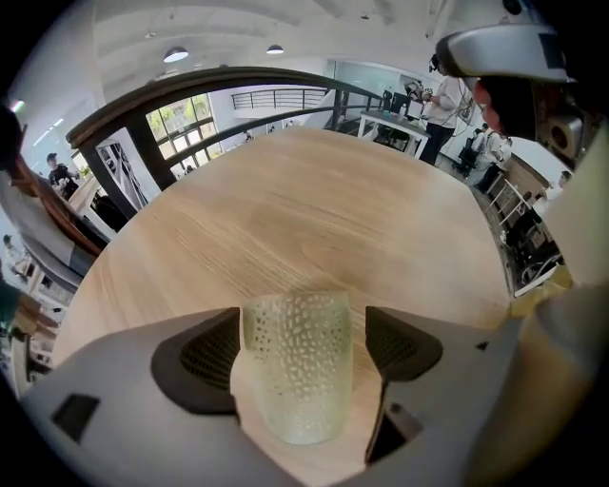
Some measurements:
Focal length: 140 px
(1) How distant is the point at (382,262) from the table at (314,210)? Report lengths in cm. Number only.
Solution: 12.2
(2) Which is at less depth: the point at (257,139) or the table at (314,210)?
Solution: table at (314,210)
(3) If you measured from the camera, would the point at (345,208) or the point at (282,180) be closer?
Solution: point at (345,208)
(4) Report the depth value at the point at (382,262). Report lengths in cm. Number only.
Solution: 16.8
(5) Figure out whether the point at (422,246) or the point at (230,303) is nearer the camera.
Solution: point at (230,303)
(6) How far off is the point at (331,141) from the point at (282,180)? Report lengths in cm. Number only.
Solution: 31.5
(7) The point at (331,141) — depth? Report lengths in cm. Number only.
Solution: 43.5
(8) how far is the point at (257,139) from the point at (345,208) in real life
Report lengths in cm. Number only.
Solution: 44.0
